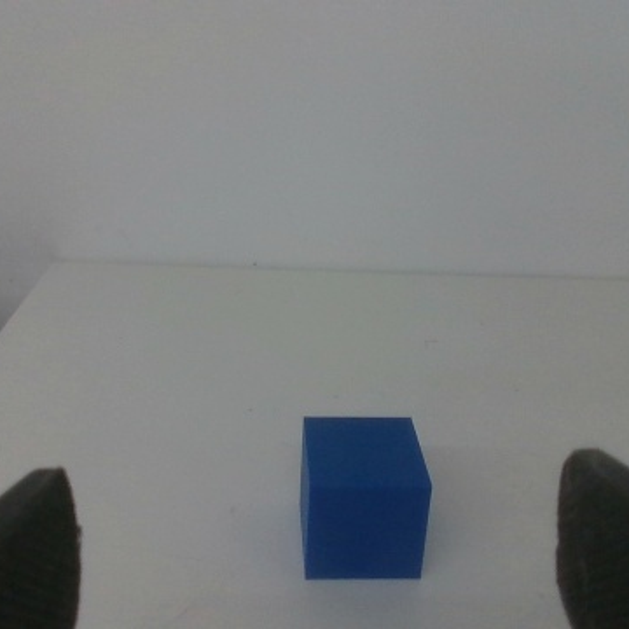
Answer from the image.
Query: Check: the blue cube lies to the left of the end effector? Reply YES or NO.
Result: NO
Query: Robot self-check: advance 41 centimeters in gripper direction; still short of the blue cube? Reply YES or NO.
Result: NO
